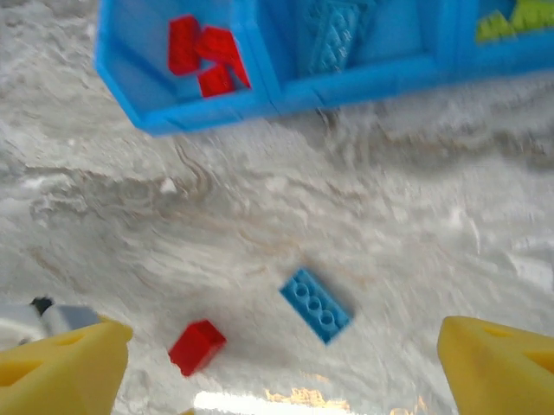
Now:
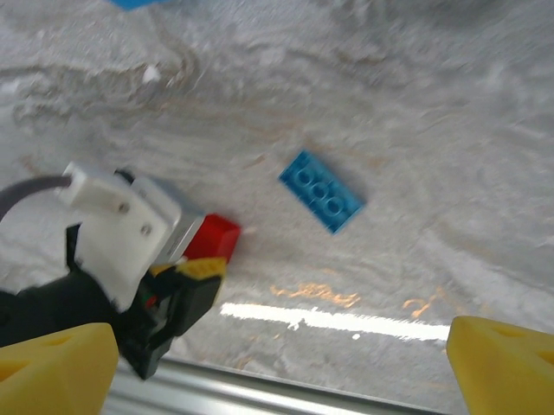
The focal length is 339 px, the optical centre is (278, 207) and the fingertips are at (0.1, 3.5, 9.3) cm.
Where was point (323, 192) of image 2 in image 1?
[316, 305]
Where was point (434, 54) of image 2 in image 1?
[407, 195]
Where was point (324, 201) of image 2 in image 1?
[317, 312]
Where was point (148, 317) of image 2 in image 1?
out of view
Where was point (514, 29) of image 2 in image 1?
[467, 183]
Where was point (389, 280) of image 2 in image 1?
[376, 389]
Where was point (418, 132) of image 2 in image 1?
[397, 257]
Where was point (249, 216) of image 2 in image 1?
[249, 321]
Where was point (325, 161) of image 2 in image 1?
[319, 276]
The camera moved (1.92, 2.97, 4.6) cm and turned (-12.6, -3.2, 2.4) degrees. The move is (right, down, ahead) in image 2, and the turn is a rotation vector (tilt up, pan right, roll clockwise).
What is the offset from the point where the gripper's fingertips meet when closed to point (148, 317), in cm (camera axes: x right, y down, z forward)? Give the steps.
In image 1: out of view, so can't triangulate
Estimated depth ≈ 20.1 cm
Right of the camera = (x - centre x) · depth / focal length = (148 - 278) · 20.1 / 339 = -7.7 cm
Down from the camera = (y - centre y) · depth / focal length = (317 - 207) · 20.1 / 339 = 6.5 cm
From the fingertips = (right, down, depth) - fingertips = (-7.7, 6.5, 20.1) - (0.1, 3.5, 9.3) = (-7.8, 3.0, 10.8) cm
Is that point where the fingertips would close? no
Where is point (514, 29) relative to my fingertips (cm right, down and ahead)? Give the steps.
In image 1: (467, 183)
Lens distortion: small
With the camera's turn undone = (467, 183) rotated by (12.6, 3.2, -2.4) degrees = (499, 94)
Shift in y = 94 - 29 = 65 px
Pixels from centre = 94 - 207 = -113 px
Depth = (focal length · move down - pixels from centre · move ahead) / shift = (339 · 2.97 - (-113) · 4.6) / 65 = (1006.83 - (-519.8)) / 65 = 1526.63 / 65 = 23.5 cm
Right of the camera ≈ 16.6 cm
Down from the camera ≈ -12.5 cm
From the fingertips = (right, down, depth) - fingertips = (16.6, -12.5, 23.5) - (0.1, 3.5, 9.3) = (16.5, -16.0, 14.2) cm
Is that point where the fingertips would close? no
